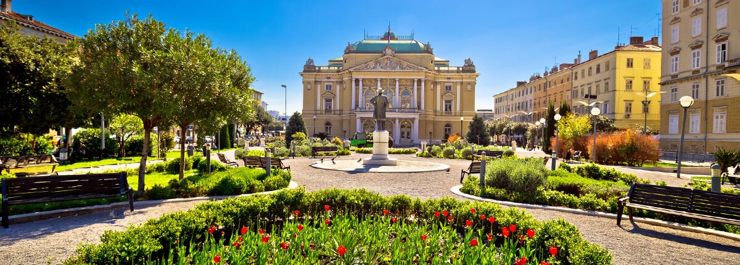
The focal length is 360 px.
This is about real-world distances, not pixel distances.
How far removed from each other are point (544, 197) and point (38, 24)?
4176 cm

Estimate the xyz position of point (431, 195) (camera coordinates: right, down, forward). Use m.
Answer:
(1.70, 1.73, 9.84)

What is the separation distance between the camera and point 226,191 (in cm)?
938

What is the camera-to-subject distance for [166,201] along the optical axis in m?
8.55

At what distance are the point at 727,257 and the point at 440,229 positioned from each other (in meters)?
4.15

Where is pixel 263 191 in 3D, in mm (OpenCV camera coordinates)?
(-2928, 1612, 9742)

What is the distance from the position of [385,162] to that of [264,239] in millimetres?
14387

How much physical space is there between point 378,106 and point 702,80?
2559 centimetres

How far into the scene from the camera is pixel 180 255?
3713 mm

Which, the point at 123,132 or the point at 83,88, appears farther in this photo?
the point at 123,132

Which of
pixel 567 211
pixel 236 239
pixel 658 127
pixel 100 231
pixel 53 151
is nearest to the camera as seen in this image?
pixel 236 239

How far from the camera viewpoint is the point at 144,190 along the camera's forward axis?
31.3 ft

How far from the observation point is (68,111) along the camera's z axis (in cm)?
1546

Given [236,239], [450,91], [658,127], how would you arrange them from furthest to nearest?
[450,91]
[658,127]
[236,239]

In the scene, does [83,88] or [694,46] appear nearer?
[83,88]

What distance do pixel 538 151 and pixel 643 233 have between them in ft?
115

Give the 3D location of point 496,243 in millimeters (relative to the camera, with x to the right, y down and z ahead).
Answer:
(1940, 1712, 5477)

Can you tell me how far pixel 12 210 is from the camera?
6871 millimetres

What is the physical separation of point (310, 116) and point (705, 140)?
48.9 meters

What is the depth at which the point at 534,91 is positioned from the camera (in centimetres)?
6538

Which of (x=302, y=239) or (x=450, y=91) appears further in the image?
(x=450, y=91)

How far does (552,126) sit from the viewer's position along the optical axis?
32719 millimetres

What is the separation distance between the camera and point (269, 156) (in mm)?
11367
